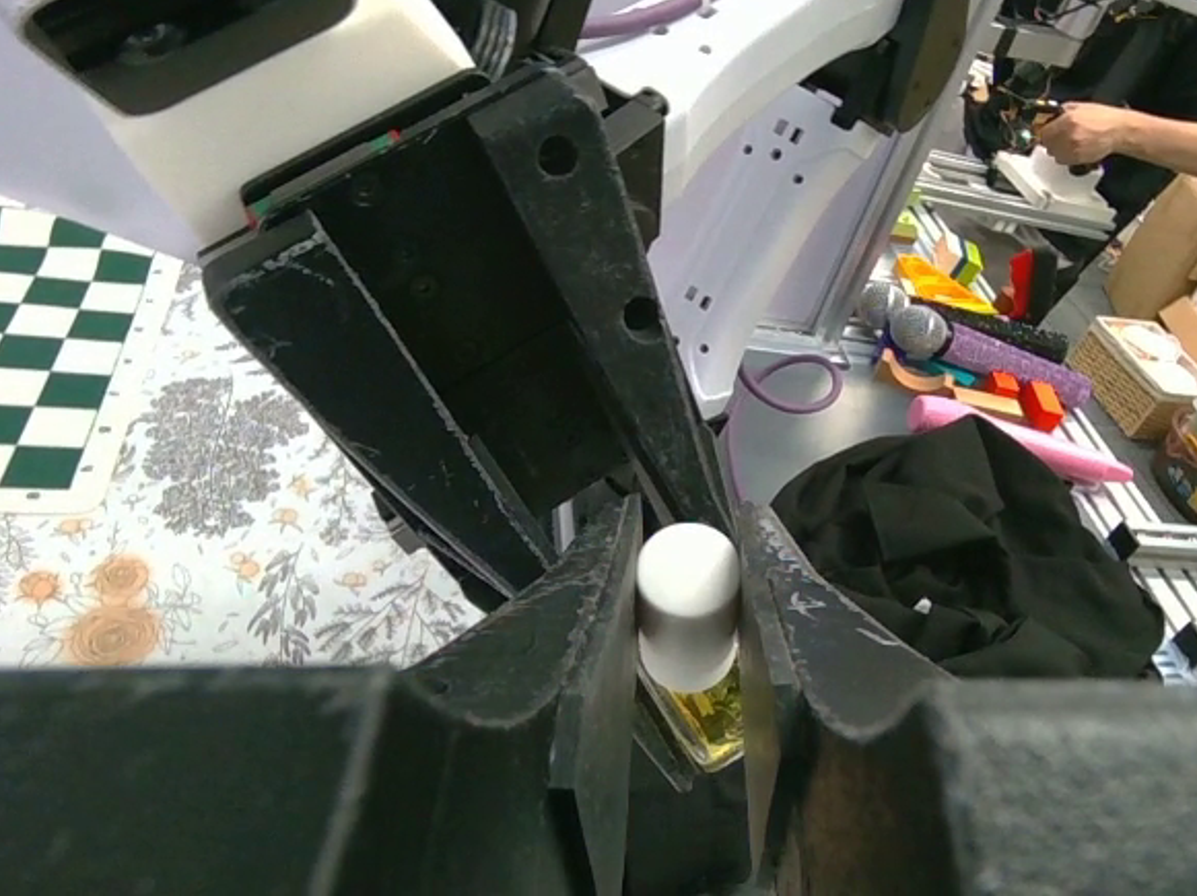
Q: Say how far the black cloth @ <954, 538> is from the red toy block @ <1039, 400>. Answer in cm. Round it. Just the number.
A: 35
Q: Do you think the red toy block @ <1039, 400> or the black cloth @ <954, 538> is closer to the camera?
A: black cloth
